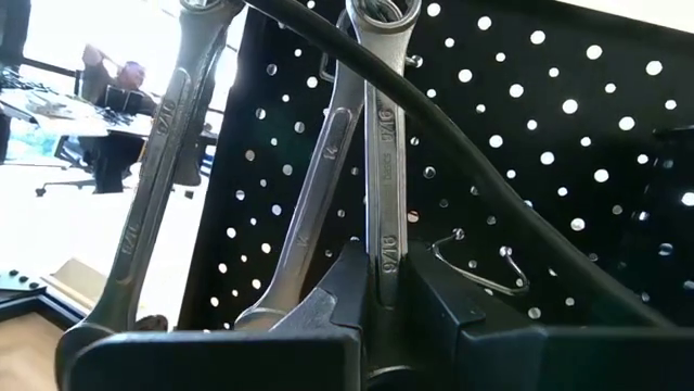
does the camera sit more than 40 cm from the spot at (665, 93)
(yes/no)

No

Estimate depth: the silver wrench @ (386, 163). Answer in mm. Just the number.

100

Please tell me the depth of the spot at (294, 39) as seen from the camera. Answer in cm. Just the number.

19

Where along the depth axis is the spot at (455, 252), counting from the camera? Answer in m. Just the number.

0.19

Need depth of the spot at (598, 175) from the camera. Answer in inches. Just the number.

7

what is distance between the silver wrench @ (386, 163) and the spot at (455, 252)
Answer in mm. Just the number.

109

